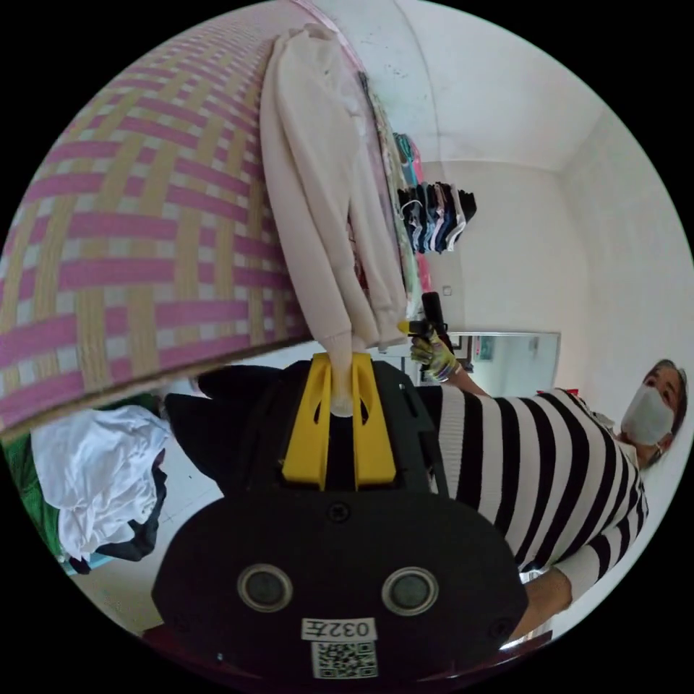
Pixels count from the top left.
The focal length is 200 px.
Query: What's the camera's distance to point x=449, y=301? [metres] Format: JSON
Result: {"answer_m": 1.760}
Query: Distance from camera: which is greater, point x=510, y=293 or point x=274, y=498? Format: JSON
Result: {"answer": "point x=510, y=293"}
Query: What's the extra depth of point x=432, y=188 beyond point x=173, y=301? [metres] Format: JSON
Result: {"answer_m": 0.633}
